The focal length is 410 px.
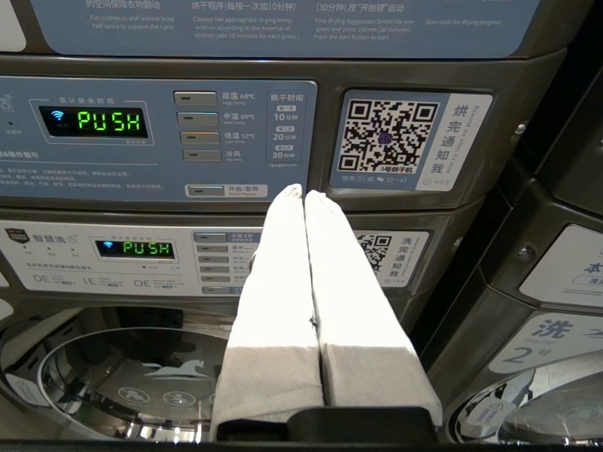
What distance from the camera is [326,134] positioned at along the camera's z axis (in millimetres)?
290

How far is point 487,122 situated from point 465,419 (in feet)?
1.88

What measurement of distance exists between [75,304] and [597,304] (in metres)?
0.55

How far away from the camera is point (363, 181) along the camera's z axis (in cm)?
33.1

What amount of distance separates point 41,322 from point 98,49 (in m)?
0.39

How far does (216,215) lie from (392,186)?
0.14m

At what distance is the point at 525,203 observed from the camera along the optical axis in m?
0.41

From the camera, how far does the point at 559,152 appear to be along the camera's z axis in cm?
37.0

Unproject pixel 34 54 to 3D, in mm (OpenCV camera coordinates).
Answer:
(-158, -101, 232)

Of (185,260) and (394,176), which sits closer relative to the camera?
(394,176)

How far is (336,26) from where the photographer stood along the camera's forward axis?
0.23 m

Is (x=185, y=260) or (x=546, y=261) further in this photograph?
(x=546, y=261)

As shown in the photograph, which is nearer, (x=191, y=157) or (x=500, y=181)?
(x=191, y=157)

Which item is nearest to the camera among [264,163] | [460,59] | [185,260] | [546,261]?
[460,59]

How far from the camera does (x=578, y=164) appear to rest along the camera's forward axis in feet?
1.17

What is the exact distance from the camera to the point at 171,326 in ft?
1.62

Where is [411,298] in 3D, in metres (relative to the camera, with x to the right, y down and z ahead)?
(0.117, 0.079, 0.460)

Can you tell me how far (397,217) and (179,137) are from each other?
0.19m

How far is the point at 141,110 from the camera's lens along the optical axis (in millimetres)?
261

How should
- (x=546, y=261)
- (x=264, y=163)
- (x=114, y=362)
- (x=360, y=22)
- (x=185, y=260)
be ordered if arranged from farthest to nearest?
(x=114, y=362) > (x=546, y=261) > (x=185, y=260) > (x=264, y=163) > (x=360, y=22)

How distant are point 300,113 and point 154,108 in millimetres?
95

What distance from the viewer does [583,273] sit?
1.374ft

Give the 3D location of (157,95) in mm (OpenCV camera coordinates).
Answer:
(-90, -82, 254)
